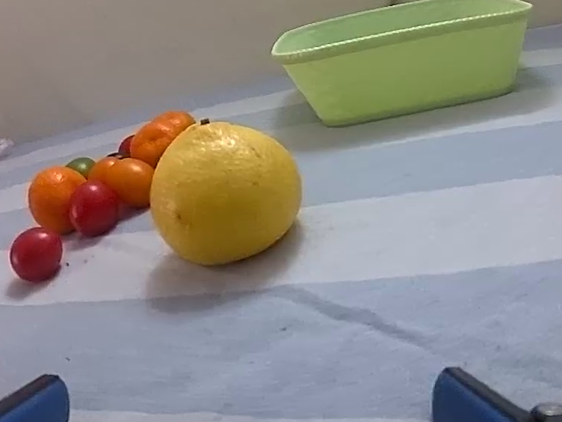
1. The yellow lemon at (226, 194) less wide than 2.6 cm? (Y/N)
N
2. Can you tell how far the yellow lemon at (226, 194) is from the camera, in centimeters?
21.2 cm
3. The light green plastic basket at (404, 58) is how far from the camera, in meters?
0.298 m
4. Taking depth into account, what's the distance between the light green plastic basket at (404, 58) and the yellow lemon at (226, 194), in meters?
0.157 m
